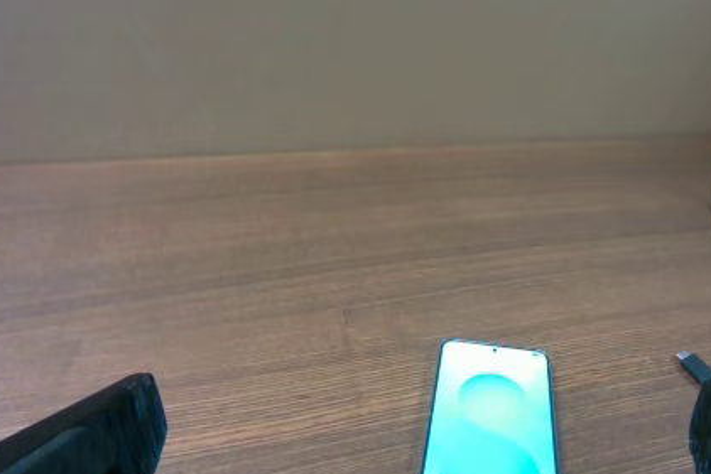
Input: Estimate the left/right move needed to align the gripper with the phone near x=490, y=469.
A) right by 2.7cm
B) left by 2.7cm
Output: A
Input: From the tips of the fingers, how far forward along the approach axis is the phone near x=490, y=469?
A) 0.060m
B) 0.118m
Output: B
